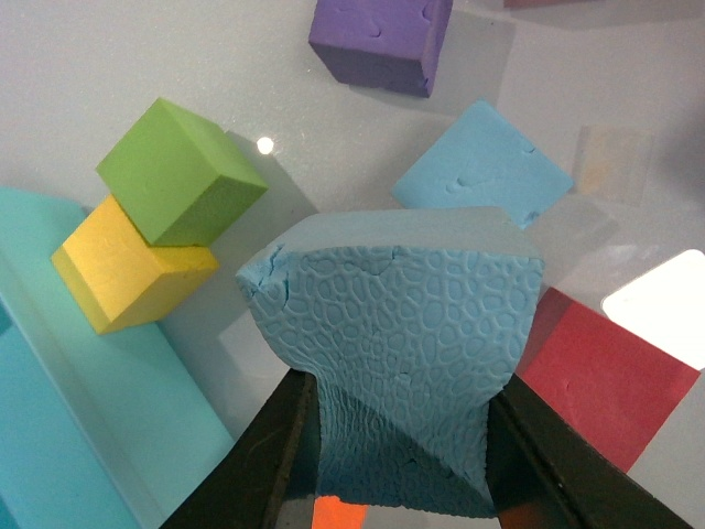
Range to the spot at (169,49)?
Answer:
approx. 31.0 centimetres
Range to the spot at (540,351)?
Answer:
approx. 19.8 centimetres
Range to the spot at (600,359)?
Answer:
approx. 19.1 centimetres
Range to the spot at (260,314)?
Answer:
approx. 8.7 centimetres
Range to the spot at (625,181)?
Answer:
approx. 24.2 centimetres
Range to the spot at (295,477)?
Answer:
approx. 6.9 centimetres
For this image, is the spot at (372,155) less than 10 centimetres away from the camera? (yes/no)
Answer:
no
